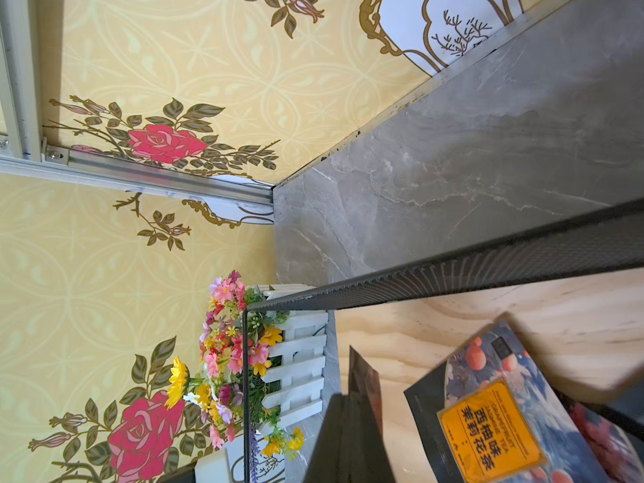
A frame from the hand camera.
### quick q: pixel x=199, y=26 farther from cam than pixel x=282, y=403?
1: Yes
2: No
2

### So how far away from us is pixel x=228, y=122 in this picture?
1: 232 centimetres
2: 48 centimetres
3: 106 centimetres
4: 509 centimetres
2

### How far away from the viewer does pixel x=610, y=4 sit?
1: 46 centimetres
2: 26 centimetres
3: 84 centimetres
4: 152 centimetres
2

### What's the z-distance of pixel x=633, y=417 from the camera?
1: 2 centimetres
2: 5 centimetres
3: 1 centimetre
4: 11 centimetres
4

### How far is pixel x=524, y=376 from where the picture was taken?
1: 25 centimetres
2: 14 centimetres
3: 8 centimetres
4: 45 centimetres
2

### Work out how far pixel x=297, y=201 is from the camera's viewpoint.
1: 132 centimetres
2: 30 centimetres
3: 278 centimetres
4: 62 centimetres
4

